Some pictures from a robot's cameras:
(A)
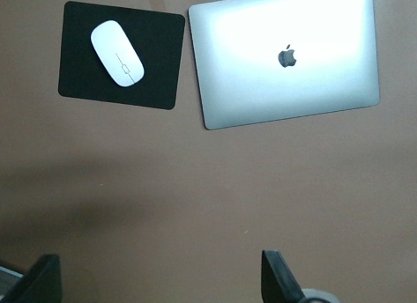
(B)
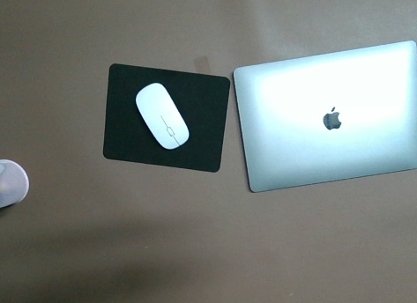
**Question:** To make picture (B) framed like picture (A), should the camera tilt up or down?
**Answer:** down

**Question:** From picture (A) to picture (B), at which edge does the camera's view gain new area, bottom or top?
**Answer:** top

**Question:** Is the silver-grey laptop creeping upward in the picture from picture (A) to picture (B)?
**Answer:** no

